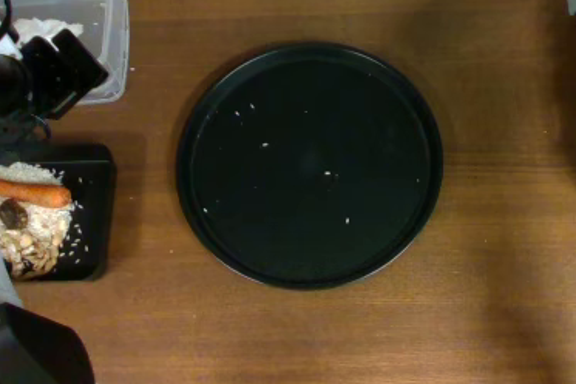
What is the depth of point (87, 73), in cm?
69.3
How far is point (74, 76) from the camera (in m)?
0.67
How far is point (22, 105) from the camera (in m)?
0.63
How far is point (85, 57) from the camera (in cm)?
69.5
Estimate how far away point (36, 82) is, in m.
0.65
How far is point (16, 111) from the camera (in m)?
0.63
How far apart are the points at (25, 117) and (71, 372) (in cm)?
28.3
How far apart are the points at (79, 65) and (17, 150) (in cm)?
10.9
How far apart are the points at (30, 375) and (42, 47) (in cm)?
35.6
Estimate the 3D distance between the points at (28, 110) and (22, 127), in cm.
3.3
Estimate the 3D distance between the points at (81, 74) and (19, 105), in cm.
7.8
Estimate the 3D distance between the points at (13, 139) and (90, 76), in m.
0.09
